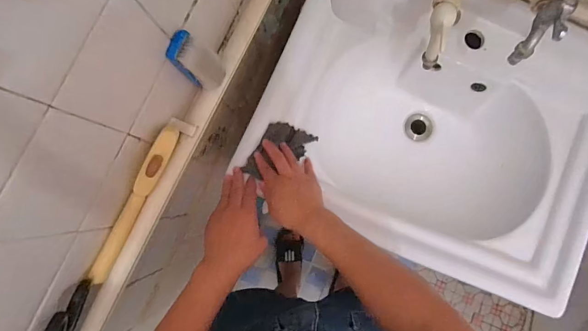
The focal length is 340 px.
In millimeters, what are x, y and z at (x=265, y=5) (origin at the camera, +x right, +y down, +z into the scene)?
(-39, -228, 487)

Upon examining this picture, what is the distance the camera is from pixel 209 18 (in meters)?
0.434

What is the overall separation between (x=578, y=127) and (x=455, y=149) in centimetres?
21.5

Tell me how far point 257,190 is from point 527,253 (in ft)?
1.572

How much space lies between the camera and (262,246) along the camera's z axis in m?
0.486

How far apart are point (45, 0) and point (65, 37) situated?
2.9cm

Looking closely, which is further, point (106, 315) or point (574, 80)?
point (574, 80)

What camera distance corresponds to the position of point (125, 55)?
32.4 cm

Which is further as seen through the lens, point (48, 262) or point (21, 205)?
point (48, 262)

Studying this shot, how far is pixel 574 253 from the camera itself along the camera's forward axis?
20.26 inches

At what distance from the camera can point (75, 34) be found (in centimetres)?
26.6

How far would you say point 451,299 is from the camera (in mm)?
1304

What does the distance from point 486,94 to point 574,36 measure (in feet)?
0.540

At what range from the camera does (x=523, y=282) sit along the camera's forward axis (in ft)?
1.804

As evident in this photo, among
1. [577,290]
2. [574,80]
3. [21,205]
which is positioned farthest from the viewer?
[577,290]

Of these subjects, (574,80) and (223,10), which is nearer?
(223,10)

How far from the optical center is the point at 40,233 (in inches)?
12.73

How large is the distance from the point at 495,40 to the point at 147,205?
0.605 m

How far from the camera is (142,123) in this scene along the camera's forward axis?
39.5cm

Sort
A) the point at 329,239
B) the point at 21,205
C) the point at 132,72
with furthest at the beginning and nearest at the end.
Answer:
the point at 329,239 > the point at 132,72 > the point at 21,205

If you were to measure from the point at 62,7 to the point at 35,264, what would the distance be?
228mm

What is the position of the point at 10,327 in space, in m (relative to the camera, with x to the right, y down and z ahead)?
(-0.253, 0.146, 0.343)

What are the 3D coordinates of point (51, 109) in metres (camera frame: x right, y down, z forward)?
(-0.178, -0.042, 0.276)
